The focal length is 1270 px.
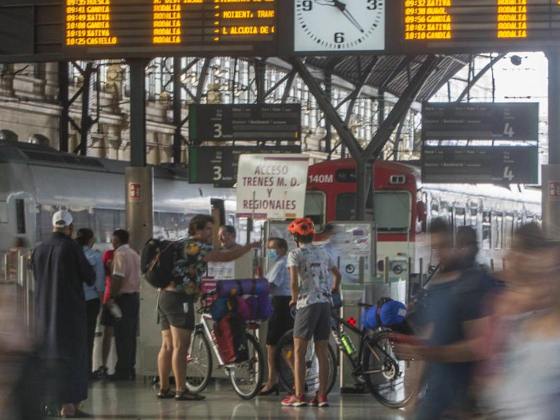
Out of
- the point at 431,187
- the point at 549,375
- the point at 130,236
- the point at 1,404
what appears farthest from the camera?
the point at 431,187

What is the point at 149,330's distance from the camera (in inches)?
555

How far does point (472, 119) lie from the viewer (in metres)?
24.5

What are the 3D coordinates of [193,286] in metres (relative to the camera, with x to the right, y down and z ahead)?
(-0.81, 0.72, 11.96)

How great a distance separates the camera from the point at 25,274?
41.5ft

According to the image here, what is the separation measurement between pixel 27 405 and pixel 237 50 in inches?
448

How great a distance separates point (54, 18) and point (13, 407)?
12590mm

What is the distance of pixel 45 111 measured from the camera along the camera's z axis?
133 ft

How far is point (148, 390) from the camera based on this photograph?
13.5 metres

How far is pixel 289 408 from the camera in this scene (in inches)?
472

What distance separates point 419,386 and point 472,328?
1093mm

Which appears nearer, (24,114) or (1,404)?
(1,404)

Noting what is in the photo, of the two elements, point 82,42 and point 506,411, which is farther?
point 82,42

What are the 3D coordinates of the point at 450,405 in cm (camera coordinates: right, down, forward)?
(87, 100, 652)

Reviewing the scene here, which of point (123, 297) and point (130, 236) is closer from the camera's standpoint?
point (123, 297)

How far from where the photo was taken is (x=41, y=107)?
40187mm

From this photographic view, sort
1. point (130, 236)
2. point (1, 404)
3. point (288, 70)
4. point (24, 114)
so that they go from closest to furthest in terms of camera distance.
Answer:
point (1, 404) → point (130, 236) → point (24, 114) → point (288, 70)

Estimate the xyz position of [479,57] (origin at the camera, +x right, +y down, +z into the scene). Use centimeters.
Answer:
(851, -649, 5427)

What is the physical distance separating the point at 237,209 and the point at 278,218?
0.59 m

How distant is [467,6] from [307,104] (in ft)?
125

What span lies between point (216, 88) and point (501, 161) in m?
18.0

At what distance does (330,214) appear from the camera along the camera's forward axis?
26.6 metres

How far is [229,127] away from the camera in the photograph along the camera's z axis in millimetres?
24009
